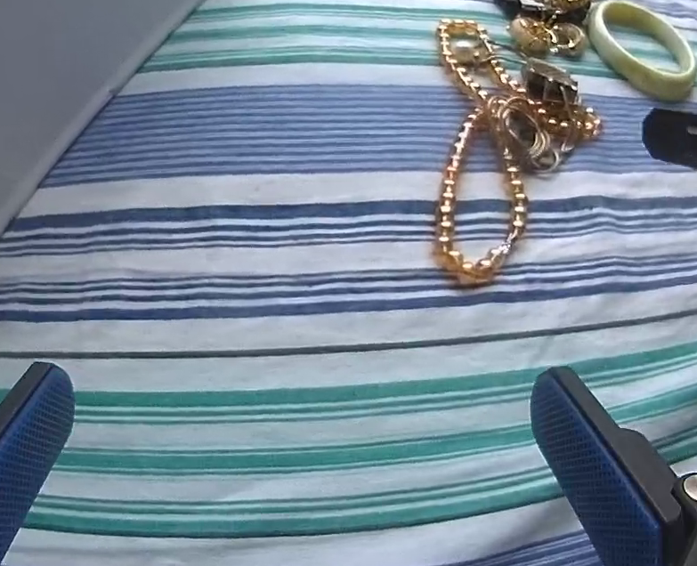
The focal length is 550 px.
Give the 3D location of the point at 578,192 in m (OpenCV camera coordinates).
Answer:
(0.102, -0.037, 0.227)

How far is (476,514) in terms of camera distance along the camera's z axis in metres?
0.165

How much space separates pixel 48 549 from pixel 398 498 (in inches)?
4.48

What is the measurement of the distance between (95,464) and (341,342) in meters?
0.093

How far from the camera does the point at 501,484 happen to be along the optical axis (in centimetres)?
17.0

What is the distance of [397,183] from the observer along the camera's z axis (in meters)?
0.219

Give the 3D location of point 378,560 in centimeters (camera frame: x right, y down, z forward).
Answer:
(1.1, 8.7, 15.6)

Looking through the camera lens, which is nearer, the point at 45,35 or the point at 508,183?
the point at 45,35

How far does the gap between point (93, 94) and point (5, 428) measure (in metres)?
0.178

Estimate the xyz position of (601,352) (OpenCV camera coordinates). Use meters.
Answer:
(0.097, 0.029, 0.195)

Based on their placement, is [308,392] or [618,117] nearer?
[308,392]

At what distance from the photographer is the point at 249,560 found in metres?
0.153

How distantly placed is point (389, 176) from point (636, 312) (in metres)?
0.118

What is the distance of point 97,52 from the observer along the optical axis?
0.200 m

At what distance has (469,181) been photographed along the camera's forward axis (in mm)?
224

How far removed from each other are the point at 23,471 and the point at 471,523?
13.3 cm

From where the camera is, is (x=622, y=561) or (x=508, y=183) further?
(x=508, y=183)

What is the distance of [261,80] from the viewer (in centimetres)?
23.9

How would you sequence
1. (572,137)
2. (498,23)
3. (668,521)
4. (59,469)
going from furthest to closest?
1. (498,23)
2. (572,137)
3. (59,469)
4. (668,521)

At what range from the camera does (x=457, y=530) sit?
0.162m

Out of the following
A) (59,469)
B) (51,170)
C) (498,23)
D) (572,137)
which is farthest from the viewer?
(498,23)

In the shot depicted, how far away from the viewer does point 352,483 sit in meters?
0.167

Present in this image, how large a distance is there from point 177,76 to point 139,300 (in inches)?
4.54
